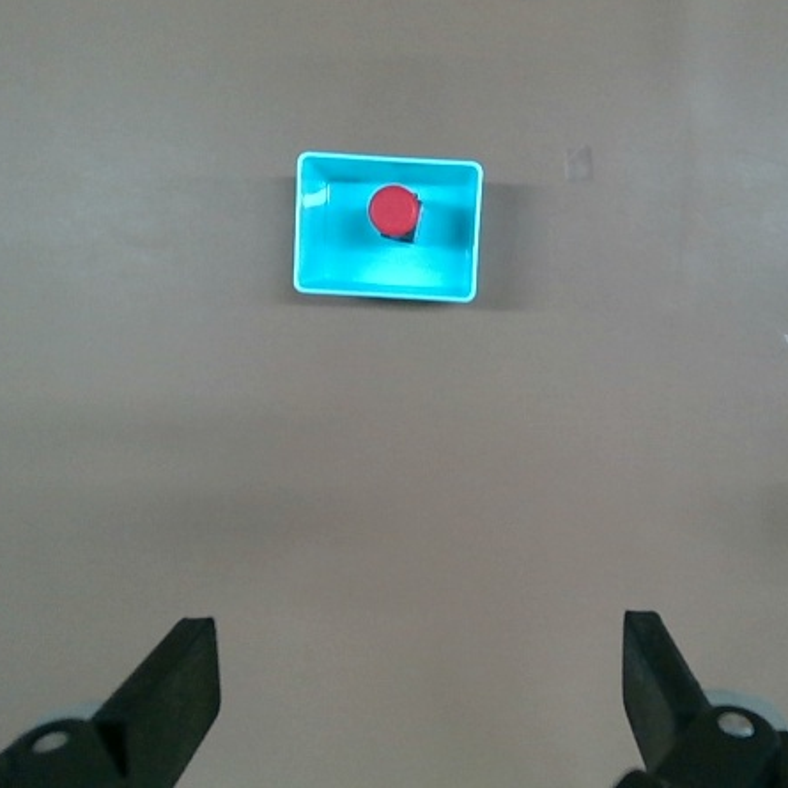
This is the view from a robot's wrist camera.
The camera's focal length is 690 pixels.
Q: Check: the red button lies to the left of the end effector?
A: Yes
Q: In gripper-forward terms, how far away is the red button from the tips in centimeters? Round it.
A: 37
